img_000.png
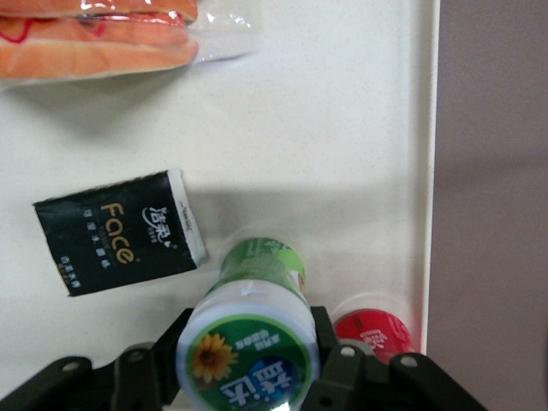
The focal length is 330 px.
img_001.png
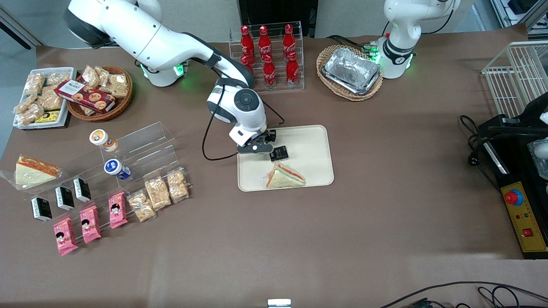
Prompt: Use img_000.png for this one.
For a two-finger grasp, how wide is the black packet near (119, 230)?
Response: Somewhere near 2.8 in.

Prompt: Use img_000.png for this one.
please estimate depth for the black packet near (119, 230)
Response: I'd estimate 6.5 in.

